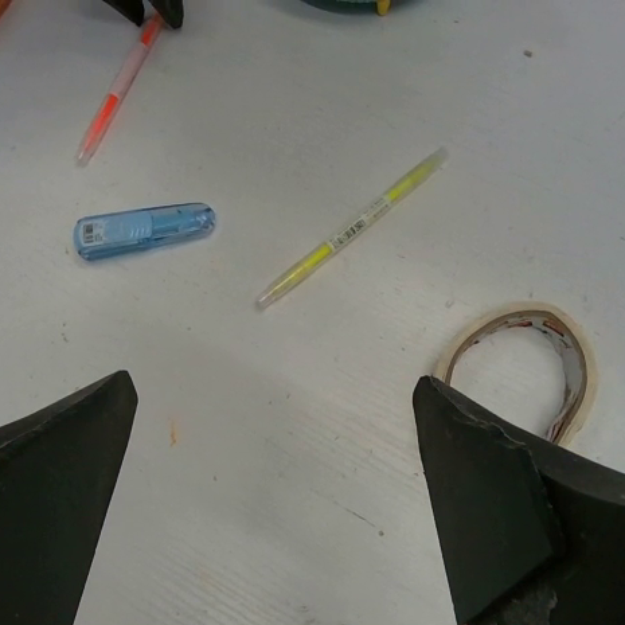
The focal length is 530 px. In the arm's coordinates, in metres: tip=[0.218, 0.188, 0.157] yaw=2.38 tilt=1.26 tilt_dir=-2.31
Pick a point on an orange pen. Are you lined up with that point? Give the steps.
Orange pen: pixel (152, 27)
Where the gripper would land, going straight down: (301, 458)
Error right in the picture ≈ -0.110 m
Error up in the picture ≈ 0.307 m
Picture right, in the arm's axes = (cos(yaw), sin(yaw)) = (cos(2.38), sin(2.38)) = (-0.724, 0.690)
Picture up, in the arm's axes = (-sin(yaw), cos(yaw)) = (-0.690, -0.724)
Move = error right × picture right + error up × picture up = -0.110 × (-0.724, 0.690) + 0.307 × (-0.690, -0.724) = (-0.132, -0.298) m
Target = tip + move = (0.218, 0.188) + (-0.132, -0.298) = (0.086, -0.110) m
Distance to move = √((-0.132)² + (-0.298)²) = 0.326 m
Lined up (within 0.02 m)? 0.326 ≥ 0.02, so no
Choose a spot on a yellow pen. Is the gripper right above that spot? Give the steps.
Yellow pen: pixel (433, 161)
Where the gripper would land, going straight down: (301, 458)
Error right in the picture ≈ 0.084 m
Error up in the picture ≈ 0.183 m
Picture right, in the arm's axes = (cos(yaw), sin(yaw)) = (cos(2.38), sin(2.38)) = (-0.724, 0.690)
Picture up, in the arm's axes = (-sin(yaw), cos(yaw)) = (-0.690, -0.724)
Move = error right × picture right + error up × picture up = 0.084 × (-0.724, 0.690) + 0.183 × (-0.690, -0.724) = (-0.187, -0.075) m
Target = tip + move = (0.218, 0.188) + (-0.187, -0.075) = (0.031, 0.113) m
Distance to move = √((-0.187)² + (-0.075)²) = 0.201 m
Lined up (within 0.02 m)? 0.201 ≥ 0.02, so no
